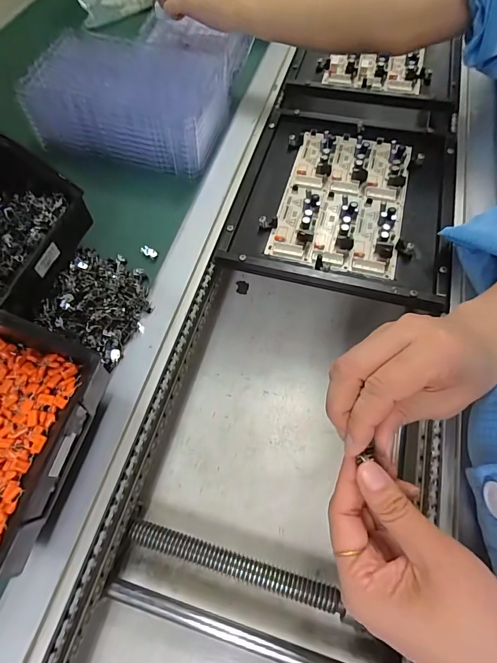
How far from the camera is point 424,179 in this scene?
1.414 ft

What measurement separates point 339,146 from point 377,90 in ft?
0.387

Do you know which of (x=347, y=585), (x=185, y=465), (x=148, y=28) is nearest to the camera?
(x=347, y=585)

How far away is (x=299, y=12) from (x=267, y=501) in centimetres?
54.0

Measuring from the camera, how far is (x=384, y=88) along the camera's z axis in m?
0.509

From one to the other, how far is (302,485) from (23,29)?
781 millimetres

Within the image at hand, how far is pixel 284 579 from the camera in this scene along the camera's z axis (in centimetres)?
32.2

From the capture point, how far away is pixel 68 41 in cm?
43.6

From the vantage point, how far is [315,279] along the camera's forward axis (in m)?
0.370

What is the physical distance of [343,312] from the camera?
0.476m

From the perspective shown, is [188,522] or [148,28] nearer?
[188,522]

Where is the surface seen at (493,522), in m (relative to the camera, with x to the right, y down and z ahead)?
(0.144, 0.113, 0.218)

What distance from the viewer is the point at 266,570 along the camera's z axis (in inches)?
12.82

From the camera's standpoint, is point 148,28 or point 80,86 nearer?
point 80,86

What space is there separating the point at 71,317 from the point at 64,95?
0.830 feet

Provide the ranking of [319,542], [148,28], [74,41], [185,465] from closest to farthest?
[319,542] → [185,465] → [74,41] → [148,28]

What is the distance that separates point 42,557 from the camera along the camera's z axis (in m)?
0.258

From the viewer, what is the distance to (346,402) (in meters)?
0.220

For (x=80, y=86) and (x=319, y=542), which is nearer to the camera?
(x=319, y=542)

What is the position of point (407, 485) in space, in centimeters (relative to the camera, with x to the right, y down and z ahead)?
(9.7, 9.5, 22.7)

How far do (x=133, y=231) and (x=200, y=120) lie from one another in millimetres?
143

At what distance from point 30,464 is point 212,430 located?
0.654 feet

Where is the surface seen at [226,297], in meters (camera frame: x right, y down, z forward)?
(-0.030, -0.046, 0.499)
